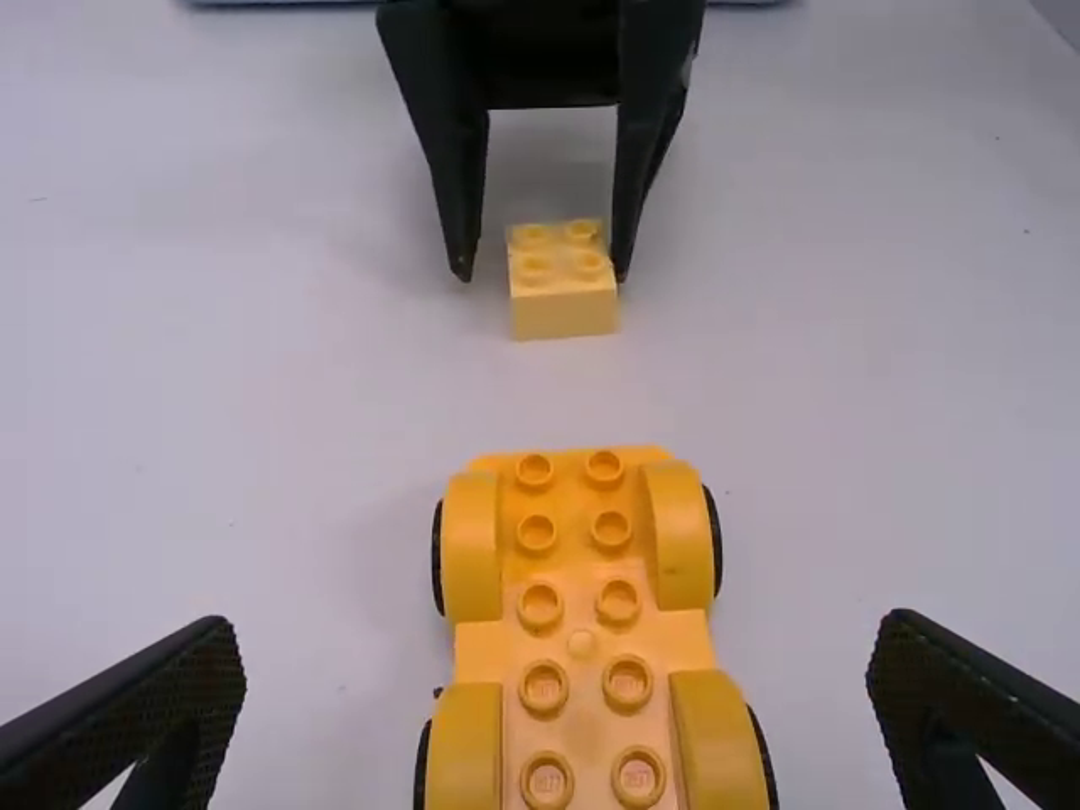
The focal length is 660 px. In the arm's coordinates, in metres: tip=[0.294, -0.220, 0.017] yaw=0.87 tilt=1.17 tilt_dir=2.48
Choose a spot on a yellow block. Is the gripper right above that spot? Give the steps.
Yellow block: at (564, 291)
Going straight down, the gripper lands at: (572, 713)
Offset right in the image ≈ 0.000 m
Offset up in the image ≈ 0.119 m
Image right, in the arm's axes = (cos(yaw), sin(yaw)) = (cos(0.87), sin(0.87)) = (0.645, 0.764)
Image up, in the arm's axes = (-sin(yaw), cos(yaw)) = (-0.764, 0.645)
Move = offset right · image right + offset up · image up = 0.000 · (0.645, 0.764) + 0.119 · (-0.764, 0.645) = (-0.091, 0.077) m
Goal = tip + move = (0.294, -0.220) + (-0.091, 0.077) = (0.203, -0.143) m
Distance to move = √((-0.091)² + 0.077²) = 0.119 m
Lined up (within 0.02 m)? 0.119 ≥ 0.02, so no
